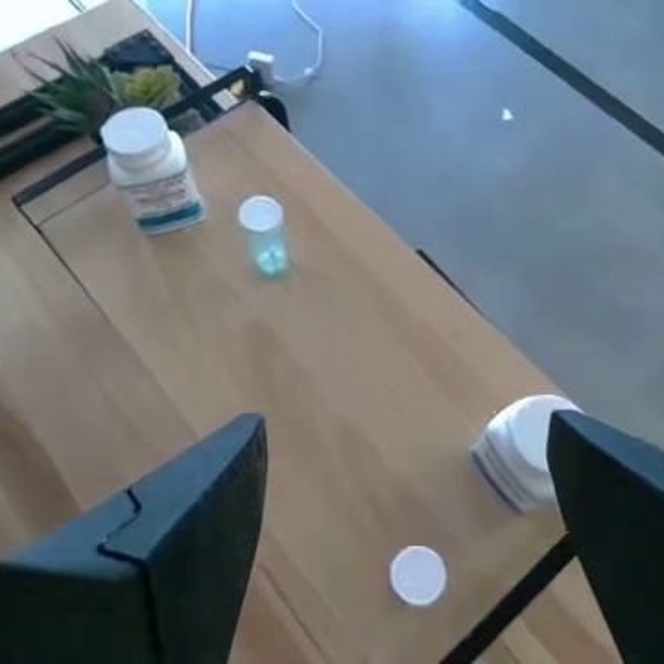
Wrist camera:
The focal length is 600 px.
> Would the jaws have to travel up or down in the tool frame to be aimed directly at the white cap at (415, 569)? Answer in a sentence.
For pointing at the white cap at (415, 569), the required vertical shift in the gripper's own frame is down.
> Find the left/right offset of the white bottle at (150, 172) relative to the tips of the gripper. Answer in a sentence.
To line the gripper up with the white bottle at (150, 172), it needs to move 14.5 centimeters left.
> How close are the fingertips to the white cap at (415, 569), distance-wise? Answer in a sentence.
The white cap at (415, 569) is located 20.2 centimeters from the end effector's fingertips.
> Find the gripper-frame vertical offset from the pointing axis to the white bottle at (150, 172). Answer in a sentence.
The gripper's vertical error to the white bottle at (150, 172), expressed in its own frame, is 1.7 centimeters up.
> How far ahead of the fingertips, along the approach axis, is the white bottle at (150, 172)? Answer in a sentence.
Measured along the approach axis, the fingertips are short of the white bottle at (150, 172) by 29.5 centimeters.
